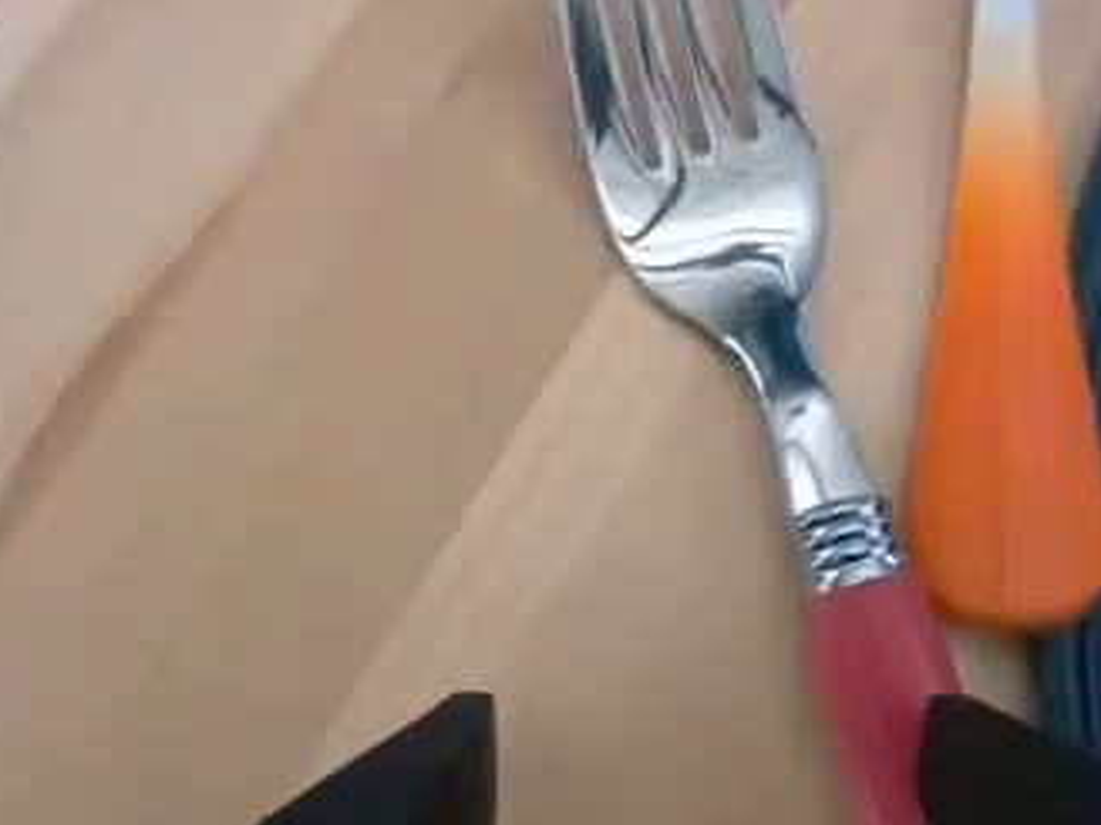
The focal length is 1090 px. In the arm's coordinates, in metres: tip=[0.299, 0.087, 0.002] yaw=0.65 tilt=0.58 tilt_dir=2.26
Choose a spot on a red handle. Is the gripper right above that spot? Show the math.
Red handle: at (880, 648)
Going straight down, the gripper lands at: (670, 755)
Error right in the image ≈ 0.023 m
Error up in the image ≈ 0.011 m
Image right, in the arm's axes = (cos(yaw), sin(yaw)) = (cos(0.65), sin(0.65)) = (0.796, 0.605)
Image up, in the arm's axes = (-sin(yaw), cos(yaw)) = (-0.605, 0.796)
Move = error right * image right + error up * image up = 0.023 * (0.796, 0.605) + 0.011 * (-0.605, 0.796) = (0.012, 0.023) m
New position = tip + move = (0.299, 0.087) + (0.012, 0.023) = (0.311, 0.110) m
Length of the move = sqrt(0.012^2 + 0.023^2) = 0.026 m
Lined up (within 0.02 m)? 0.026 >= 0.02, so no
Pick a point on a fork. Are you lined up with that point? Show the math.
Fork: at (715, 190)
Going straight down, the gripper lands at: (670, 755)
Error right in the image ≈ 0.007 m
Error up in the image ≈ 0.070 m
Image right, in the arm's axes = (cos(yaw), sin(yaw)) = (cos(0.65), sin(0.65)) = (0.796, 0.605)
Image up, in the arm's axes = (-sin(yaw), cos(yaw)) = (-0.605, 0.796)
Move = error right * image right + error up * image up = 0.007 * (0.796, 0.605) + 0.070 * (-0.605, 0.796) = (-0.037, 0.060) m
New position = tip + move = (0.299, 0.087) + (-0.037, 0.060) = (0.262, 0.147) m
Length of the move = sqrt((-0.037)^2 + 0.060^2) = 0.070 m
Lined up (within 0.02 m)? 0.070 >= 0.02, so no
